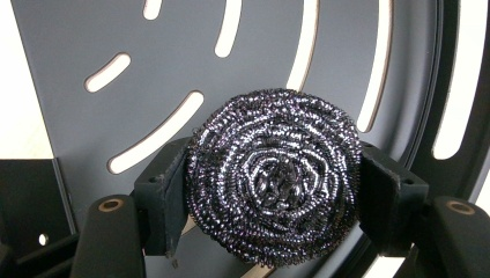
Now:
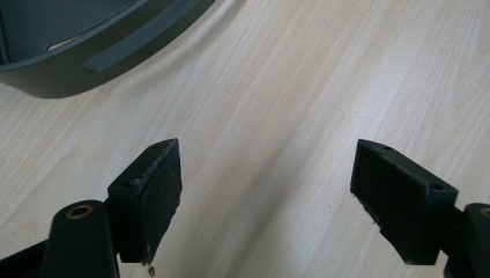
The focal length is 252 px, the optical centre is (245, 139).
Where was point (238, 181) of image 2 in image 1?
out of view
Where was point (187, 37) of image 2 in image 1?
out of view
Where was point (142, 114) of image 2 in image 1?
out of view
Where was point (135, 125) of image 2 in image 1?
out of view
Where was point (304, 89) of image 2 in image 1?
out of view
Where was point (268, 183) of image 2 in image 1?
out of view
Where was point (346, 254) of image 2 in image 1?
out of view
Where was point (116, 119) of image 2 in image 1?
out of view
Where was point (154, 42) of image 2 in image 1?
out of view
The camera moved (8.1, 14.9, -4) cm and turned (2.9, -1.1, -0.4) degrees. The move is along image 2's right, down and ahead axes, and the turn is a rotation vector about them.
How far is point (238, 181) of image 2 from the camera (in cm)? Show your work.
Same point in image 1: out of view, so can't triangulate
Depth ≈ 14.7 cm
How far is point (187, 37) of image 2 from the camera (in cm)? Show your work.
Same point in image 1: out of view, so can't triangulate
Depth ≈ 15.6 cm
